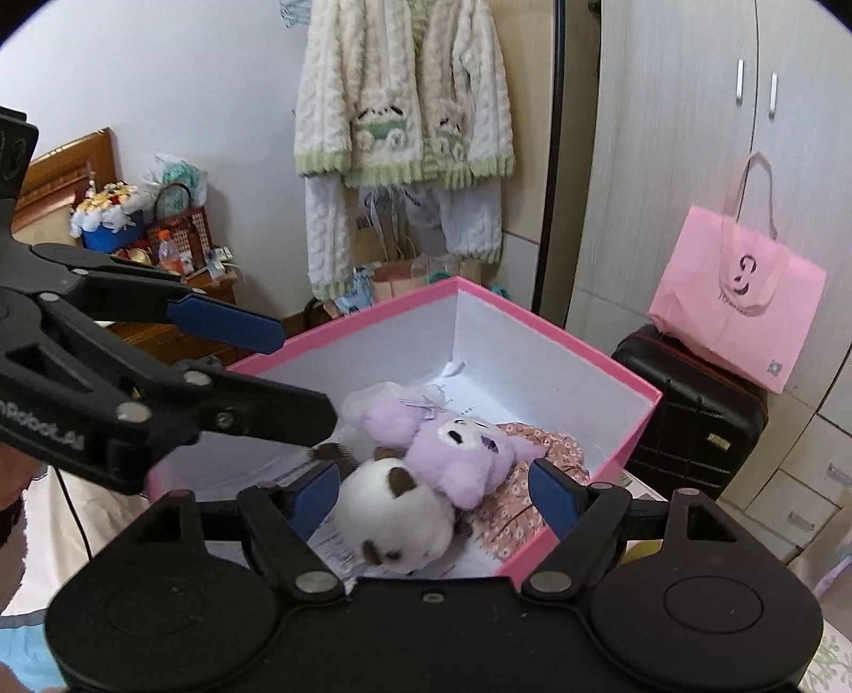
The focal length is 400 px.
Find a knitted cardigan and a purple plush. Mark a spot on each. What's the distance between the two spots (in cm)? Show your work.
Knitted cardigan: pixel (403, 92), depth ~ 72.0 cm
Purple plush: pixel (463, 456), depth ~ 22.3 cm
Offset across the image ~ 68.9 cm
Depth offset = 72.0 - 22.3 = 49.7 cm
Total distance = sqrt(offset across the image**2 + depth offset**2) = sqrt(68.9**2 + 49.7**2) = 85.0 cm
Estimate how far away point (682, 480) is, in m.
0.679
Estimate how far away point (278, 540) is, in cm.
6.9
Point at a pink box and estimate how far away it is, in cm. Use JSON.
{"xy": [516, 367], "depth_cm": 33.6}
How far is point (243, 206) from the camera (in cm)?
121.7
